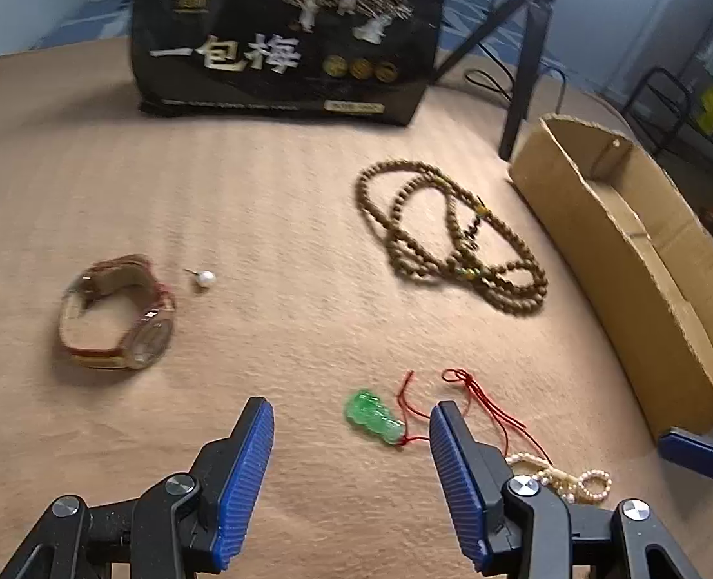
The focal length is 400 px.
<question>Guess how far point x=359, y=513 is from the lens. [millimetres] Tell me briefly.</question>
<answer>Looking through the camera, point x=359, y=513 is about 154mm away.</answer>
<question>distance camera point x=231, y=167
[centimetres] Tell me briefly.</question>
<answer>Relative to the camera, point x=231, y=167 sits at a depth of 25.1cm.</answer>
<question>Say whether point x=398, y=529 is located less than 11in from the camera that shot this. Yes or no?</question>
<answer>yes</answer>
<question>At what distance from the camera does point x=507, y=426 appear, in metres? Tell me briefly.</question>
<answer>Point x=507, y=426 sits 0.190m from the camera.</answer>
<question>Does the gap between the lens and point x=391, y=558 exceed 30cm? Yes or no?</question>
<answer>no</answer>
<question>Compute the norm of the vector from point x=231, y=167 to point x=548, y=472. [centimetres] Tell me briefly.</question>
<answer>The 3D distance between point x=231, y=167 and point x=548, y=472 comes to 26.8cm.</answer>
